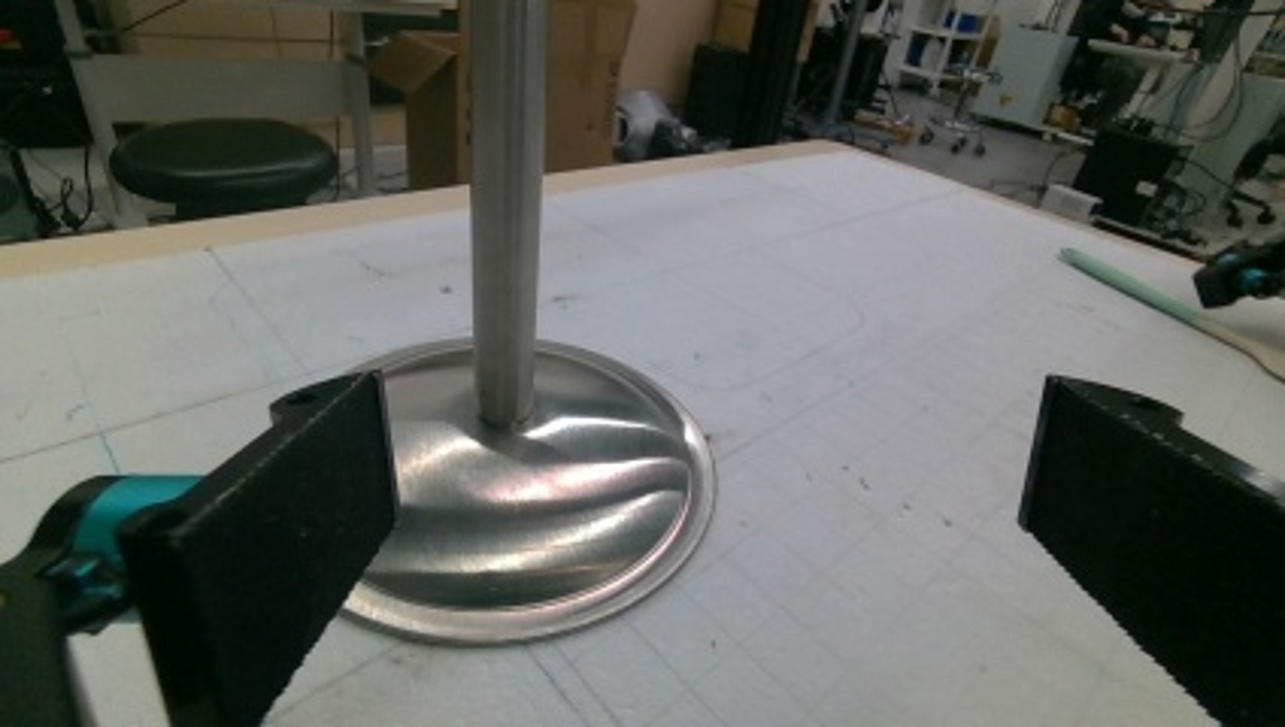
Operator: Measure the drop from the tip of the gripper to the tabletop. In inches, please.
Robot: Around 3.4in
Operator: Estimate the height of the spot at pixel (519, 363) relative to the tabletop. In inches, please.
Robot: Around 1.3in
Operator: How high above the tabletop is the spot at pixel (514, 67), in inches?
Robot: Around 4.9in
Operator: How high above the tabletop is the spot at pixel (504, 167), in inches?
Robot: Around 3.9in
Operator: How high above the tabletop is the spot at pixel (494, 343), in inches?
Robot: Around 1.6in
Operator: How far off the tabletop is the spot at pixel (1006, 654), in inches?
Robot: Around 0.0in
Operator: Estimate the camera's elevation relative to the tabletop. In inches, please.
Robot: Around 5.9in
